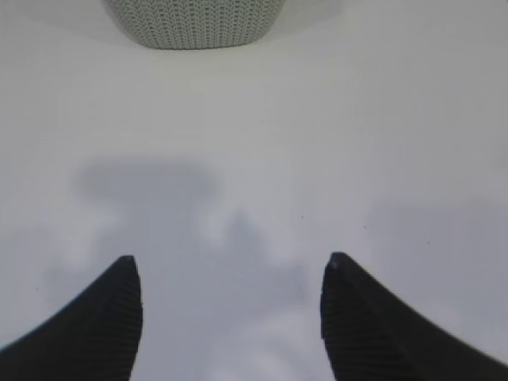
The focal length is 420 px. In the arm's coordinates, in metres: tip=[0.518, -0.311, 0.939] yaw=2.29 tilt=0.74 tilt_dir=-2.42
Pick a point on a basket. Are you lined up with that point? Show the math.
Basket: pixel (198, 17)
Going straight down, the gripper lands at: (225, 294)
Error right in the picture ~ -0.019 m
Error up in the picture ~ 0.189 m
Picture right, in the arm's axes = (cos(yaw), sin(yaw)) = (cos(2.29), sin(2.29)) = (-0.659, 0.752)
Picture up, in the arm's axes = (-sin(yaw), cos(yaw)) = (-0.752, -0.659)
Move = error right * picture right + error up * picture up = -0.019 * (-0.659, 0.752) + 0.189 * (-0.752, -0.659) = (-0.130, -0.139) m
Target = tip + move = (0.518, -0.311) + (-0.130, -0.139) = (0.388, -0.450) m
Distance to move = sqrt((-0.130)**2 + (-0.139)**2) = 0.190 m
Lined up (within 0.02 m)? 0.190 >= 0.02, so no
